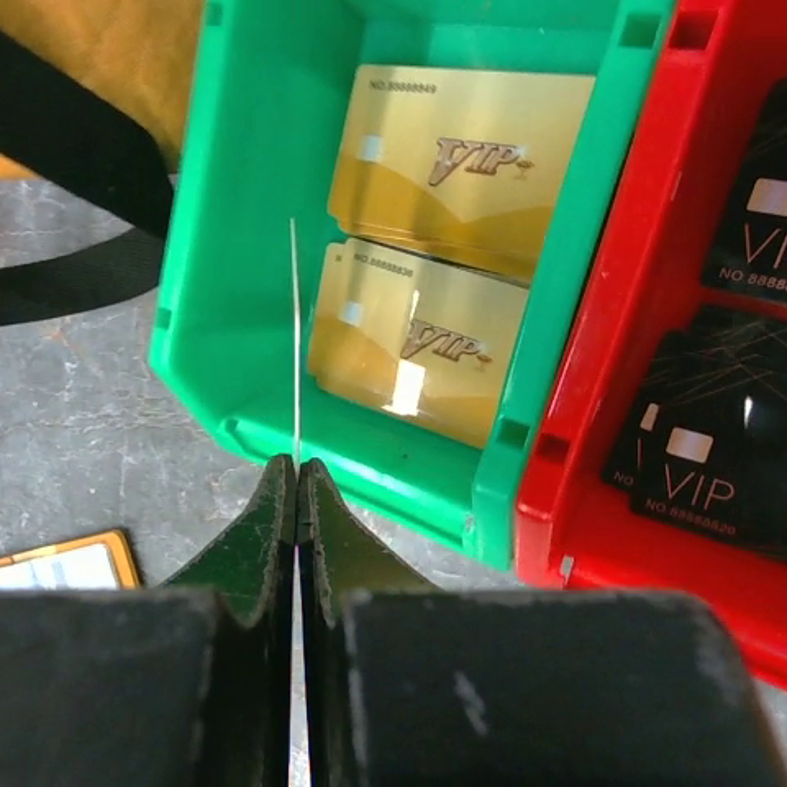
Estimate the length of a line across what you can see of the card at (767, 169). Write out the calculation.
Physical size ≈ 5.3 cm
Opposite edges: (767, 97), (767, 299)
Size in the image = 299 − 97 = 202 px
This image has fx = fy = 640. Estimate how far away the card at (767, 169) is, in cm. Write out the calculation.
Distance = focal length × physical size / size in the image = 640 × 5.3 / 202 = 16.8 cm
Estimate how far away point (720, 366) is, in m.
0.187
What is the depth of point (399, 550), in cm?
26.0
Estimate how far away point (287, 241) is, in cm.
23.2
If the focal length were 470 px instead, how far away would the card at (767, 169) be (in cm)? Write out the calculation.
Distance = focal length × physical size / size in the image = 470 × 5.3 / 202 = 12.3 cm
